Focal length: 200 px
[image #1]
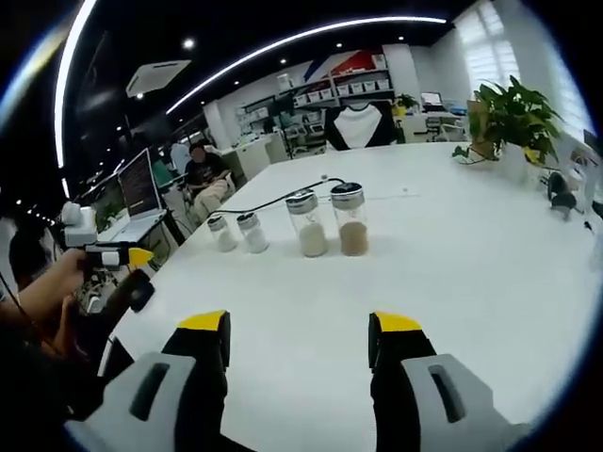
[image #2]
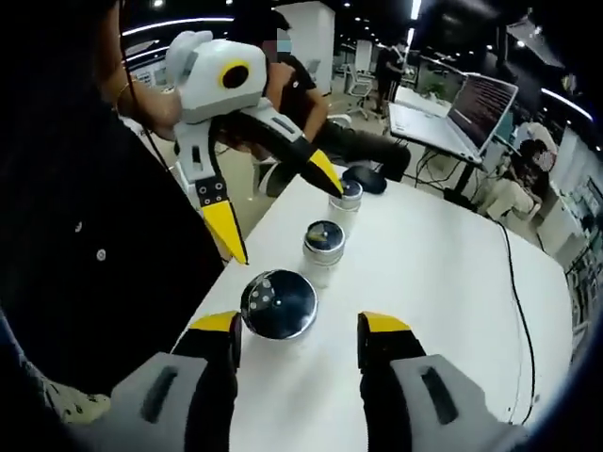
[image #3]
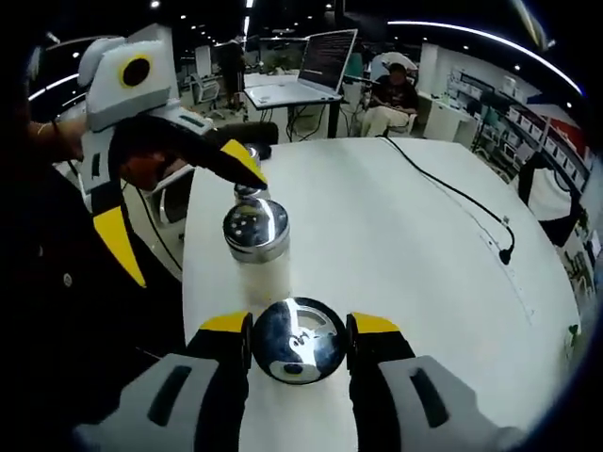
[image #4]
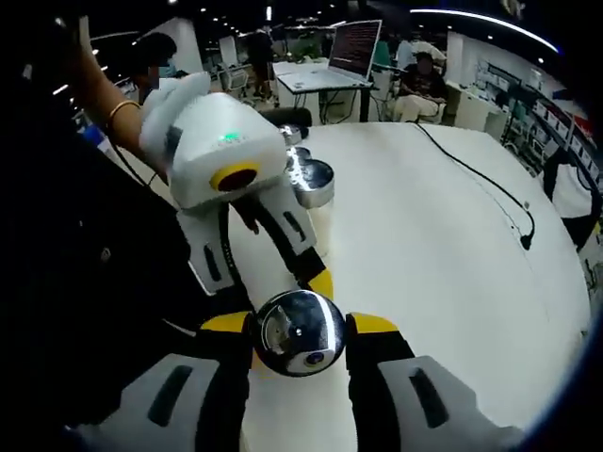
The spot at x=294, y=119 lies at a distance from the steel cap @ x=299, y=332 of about 114cm.
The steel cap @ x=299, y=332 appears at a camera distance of 10cm.
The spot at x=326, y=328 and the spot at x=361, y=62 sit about 72cm from each other.
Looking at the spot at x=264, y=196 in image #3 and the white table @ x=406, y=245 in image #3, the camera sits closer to the spot at x=264, y=196 in image #3.
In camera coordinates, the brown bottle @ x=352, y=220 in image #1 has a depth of 32cm.
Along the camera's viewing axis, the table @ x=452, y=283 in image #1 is 23cm out.
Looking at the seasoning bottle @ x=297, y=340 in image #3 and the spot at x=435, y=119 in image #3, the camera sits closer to the seasoning bottle @ x=297, y=340 in image #3.
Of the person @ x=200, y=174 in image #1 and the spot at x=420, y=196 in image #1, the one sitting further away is the person @ x=200, y=174 in image #1.
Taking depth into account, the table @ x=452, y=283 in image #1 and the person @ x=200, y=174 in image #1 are 244cm apart.
